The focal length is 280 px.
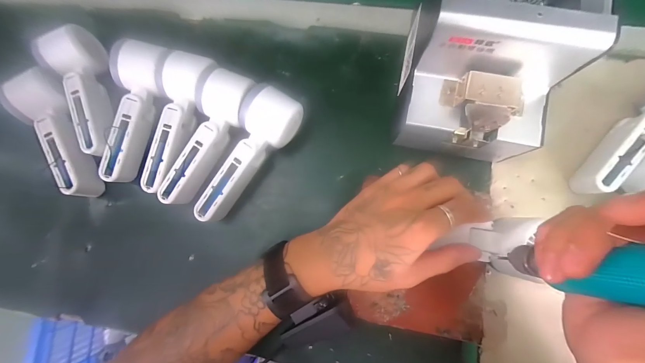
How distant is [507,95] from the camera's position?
237 mm

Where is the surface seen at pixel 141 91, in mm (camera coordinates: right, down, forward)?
(-212, -105, 330)

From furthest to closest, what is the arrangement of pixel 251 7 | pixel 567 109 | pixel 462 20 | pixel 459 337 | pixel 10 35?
pixel 10 35, pixel 251 7, pixel 567 109, pixel 459 337, pixel 462 20

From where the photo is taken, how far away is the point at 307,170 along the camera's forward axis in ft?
1.152

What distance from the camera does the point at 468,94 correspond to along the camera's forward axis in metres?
0.240

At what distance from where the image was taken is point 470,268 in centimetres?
27.4

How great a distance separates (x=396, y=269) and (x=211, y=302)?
6.56 inches

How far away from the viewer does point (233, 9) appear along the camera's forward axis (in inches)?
15.01

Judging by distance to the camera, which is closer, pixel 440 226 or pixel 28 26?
pixel 440 226

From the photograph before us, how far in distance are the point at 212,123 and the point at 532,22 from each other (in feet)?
0.982

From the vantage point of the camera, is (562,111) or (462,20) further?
(562,111)

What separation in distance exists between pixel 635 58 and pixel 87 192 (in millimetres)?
651

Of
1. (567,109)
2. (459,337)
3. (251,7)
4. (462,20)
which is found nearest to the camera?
(462,20)

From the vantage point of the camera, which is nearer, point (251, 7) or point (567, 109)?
point (567, 109)

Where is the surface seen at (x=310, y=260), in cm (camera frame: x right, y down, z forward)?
(-1.1, 6.9, 24.5)

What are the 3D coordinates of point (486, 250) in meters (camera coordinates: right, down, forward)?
(0.151, 0.064, 0.259)

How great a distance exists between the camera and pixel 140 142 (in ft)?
1.089

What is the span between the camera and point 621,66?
328 mm

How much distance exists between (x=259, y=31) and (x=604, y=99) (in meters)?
0.421

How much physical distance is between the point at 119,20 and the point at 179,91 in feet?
0.525

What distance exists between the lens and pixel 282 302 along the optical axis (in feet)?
0.800

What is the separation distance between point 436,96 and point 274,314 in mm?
251

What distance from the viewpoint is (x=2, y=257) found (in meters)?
0.572
